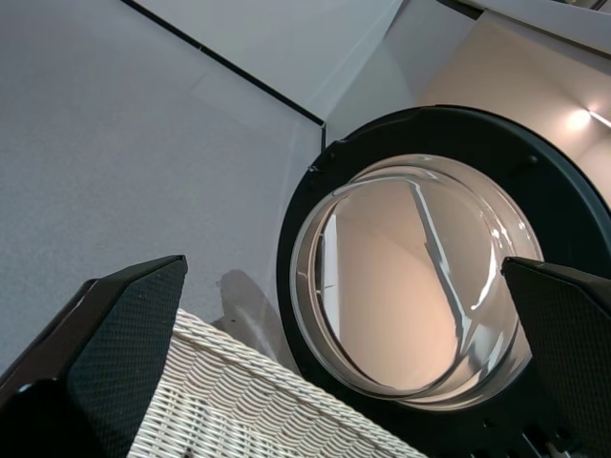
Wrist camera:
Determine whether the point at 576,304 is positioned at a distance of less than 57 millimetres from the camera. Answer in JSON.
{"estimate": false}
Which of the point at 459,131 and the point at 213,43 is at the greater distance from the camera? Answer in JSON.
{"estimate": "point at 213,43"}
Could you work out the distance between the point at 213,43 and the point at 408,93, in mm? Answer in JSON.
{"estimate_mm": 970}
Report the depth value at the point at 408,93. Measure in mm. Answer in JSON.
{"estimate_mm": 1092}
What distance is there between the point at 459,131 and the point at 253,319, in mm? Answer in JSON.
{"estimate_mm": 593}
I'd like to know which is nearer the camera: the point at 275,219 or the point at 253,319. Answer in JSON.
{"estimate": "point at 253,319"}
